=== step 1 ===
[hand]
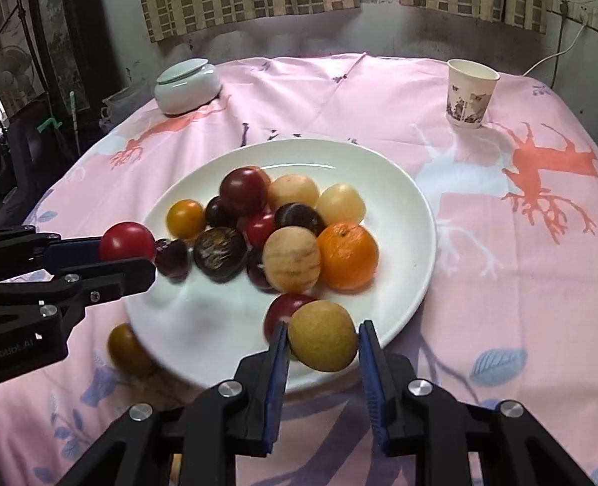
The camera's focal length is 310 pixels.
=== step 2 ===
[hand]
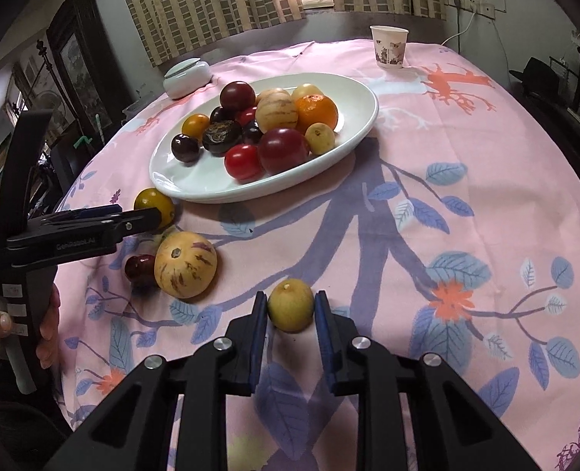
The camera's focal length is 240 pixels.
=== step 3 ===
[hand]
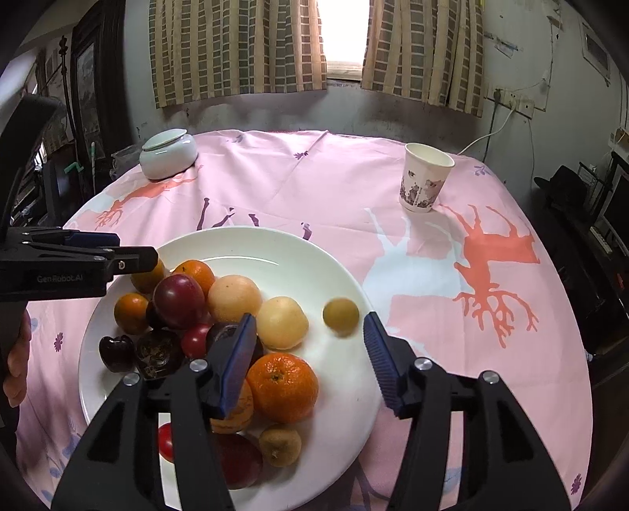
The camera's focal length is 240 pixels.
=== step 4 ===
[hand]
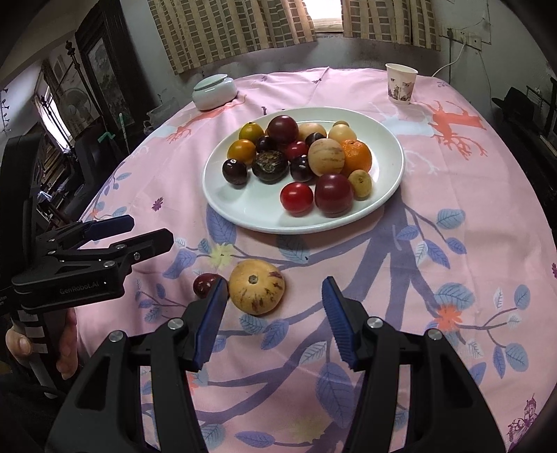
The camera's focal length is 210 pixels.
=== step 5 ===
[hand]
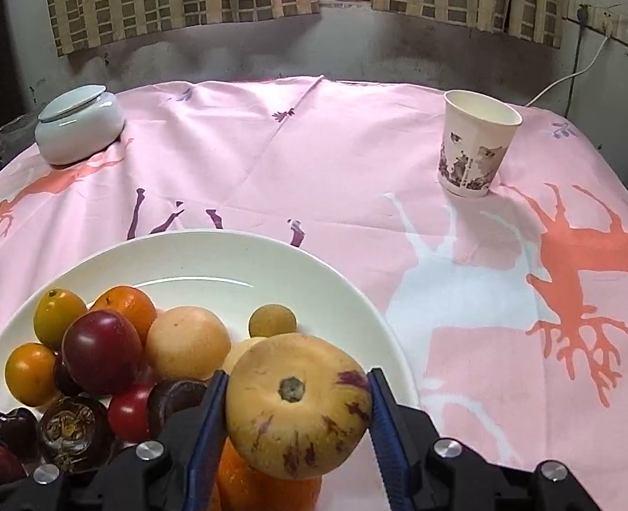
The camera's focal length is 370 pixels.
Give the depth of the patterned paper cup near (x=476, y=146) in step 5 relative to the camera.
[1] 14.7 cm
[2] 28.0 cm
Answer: 2
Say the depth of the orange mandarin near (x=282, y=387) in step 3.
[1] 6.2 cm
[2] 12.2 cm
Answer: 2
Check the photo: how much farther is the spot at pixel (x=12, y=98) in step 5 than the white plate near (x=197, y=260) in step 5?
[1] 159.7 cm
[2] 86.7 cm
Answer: 2
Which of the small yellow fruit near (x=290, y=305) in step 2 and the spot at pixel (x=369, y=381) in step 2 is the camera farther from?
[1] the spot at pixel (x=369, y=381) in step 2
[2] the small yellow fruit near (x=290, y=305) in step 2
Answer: 2
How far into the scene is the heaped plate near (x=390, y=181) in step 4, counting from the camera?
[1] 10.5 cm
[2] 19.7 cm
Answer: 2
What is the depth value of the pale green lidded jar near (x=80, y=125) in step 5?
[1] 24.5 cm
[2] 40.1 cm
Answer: 2
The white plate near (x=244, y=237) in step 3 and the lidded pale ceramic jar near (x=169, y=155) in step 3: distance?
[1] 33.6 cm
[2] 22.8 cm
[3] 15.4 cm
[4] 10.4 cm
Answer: 1
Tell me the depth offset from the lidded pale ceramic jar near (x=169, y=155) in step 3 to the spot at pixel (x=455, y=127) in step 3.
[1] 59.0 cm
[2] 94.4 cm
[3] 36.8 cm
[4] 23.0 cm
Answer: 3
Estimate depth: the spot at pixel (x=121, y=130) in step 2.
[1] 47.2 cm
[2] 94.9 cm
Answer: 1
